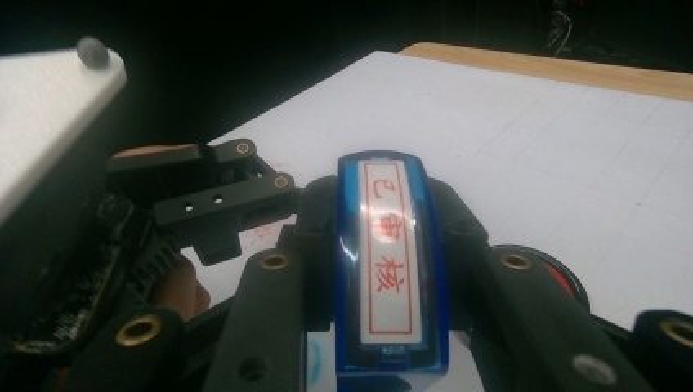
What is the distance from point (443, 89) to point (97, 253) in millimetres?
394

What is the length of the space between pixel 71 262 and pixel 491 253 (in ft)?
0.380

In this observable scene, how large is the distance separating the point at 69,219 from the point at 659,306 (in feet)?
0.875

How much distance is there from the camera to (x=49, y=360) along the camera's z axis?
9.0 cm

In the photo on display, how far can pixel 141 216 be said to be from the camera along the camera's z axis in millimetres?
120

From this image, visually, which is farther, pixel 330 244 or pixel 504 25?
pixel 504 25

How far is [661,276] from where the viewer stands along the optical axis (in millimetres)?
198

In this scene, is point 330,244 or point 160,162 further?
point 160,162

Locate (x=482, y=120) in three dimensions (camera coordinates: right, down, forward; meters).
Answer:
(0.137, -0.076, 0.354)

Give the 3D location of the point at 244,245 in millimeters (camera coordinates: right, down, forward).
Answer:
(-81, 40, 284)

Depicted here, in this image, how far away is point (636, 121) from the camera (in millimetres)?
304

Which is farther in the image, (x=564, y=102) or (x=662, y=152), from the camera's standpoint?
(x=564, y=102)

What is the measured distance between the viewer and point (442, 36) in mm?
1379

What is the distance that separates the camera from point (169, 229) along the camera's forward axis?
12.1 cm

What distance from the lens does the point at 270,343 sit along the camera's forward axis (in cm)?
5.3

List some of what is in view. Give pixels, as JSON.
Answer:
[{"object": "blue see-through stamp", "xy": [389, 262]}]

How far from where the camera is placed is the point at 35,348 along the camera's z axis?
89mm

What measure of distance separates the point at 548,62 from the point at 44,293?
534 millimetres
